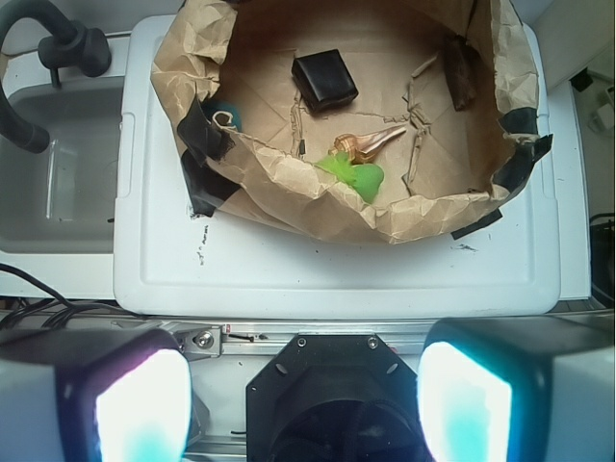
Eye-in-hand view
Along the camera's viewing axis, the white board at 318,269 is 28.1 cm out.
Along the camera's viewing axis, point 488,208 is 17.4 cm out.
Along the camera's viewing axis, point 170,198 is 29.1 cm out.
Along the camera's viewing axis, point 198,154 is 19.0 cm out.
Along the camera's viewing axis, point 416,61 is 28.2 cm out.
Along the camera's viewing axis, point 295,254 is 28.2 cm out.
